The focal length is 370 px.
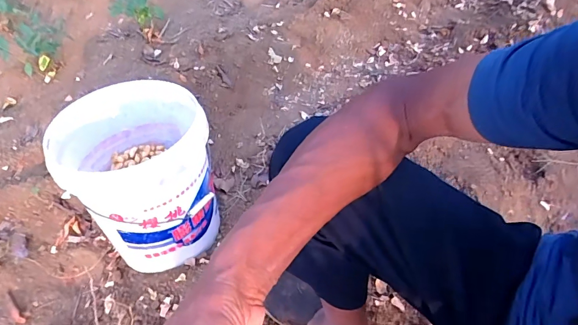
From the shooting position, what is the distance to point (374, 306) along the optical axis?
31.20 inches

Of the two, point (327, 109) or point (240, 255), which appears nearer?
point (240, 255)

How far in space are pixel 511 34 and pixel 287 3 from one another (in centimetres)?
93.6

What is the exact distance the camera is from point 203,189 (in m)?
0.825

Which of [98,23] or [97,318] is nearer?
[97,318]

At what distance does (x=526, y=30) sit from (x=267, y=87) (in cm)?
100.4

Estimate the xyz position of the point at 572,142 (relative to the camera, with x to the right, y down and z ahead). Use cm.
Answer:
(20.4, -1.5, 27.3)

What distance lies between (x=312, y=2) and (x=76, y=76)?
1.035 metres

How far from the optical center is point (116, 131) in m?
0.894

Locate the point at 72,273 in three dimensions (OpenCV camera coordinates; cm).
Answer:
(-55.4, 28.4, 93.2)

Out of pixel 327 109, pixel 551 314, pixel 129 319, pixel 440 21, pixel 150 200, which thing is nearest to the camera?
pixel 551 314

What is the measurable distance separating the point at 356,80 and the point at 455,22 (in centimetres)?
54.8

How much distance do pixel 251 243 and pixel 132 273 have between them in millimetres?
733

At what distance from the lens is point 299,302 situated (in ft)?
2.303

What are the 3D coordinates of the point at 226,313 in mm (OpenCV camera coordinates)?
(-44, 104, 256)

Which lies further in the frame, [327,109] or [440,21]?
[440,21]

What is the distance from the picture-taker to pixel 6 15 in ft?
5.339

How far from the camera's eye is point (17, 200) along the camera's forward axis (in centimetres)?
96.7

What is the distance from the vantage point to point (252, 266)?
0.952 ft

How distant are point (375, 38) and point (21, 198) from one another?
1343 millimetres

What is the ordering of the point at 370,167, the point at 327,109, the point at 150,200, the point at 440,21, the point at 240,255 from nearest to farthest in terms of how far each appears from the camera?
the point at 240,255 < the point at 370,167 < the point at 150,200 < the point at 327,109 < the point at 440,21

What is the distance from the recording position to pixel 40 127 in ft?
3.775

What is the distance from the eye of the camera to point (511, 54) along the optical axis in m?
0.297
